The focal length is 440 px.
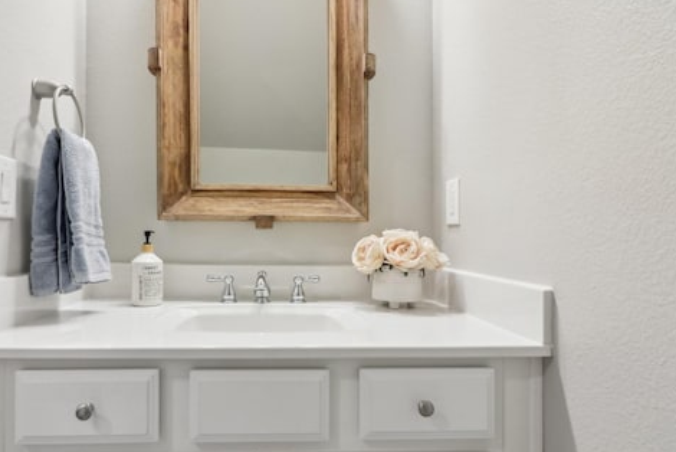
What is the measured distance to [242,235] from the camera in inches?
47.5

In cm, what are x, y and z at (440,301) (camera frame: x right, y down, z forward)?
(26, 20, 118)

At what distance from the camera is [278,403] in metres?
0.68

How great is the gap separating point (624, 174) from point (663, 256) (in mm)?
117

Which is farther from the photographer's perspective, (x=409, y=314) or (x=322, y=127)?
(x=322, y=127)

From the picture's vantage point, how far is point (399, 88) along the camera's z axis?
1.30 metres

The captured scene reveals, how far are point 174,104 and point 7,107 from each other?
414 millimetres

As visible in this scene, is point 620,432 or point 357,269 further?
point 357,269

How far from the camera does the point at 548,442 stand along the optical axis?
75 cm

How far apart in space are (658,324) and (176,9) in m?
1.22

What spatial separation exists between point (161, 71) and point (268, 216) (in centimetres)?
48

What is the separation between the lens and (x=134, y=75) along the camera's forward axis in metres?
1.18

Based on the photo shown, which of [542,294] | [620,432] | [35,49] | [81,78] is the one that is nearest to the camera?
[620,432]

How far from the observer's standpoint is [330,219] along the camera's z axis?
3.99 feet

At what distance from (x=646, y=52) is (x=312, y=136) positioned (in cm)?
78

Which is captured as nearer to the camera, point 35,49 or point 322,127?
point 35,49

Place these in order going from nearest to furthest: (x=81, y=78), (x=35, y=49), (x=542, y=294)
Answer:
(x=542, y=294)
(x=35, y=49)
(x=81, y=78)

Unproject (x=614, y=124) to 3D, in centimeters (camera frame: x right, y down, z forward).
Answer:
(36, -13, 63)

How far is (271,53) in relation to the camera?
3.98 ft

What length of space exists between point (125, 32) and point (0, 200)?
0.63 meters

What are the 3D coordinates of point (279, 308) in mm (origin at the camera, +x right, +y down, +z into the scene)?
(-150, 210, 1098)

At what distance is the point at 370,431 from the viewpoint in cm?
70

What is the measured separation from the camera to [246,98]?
1201mm
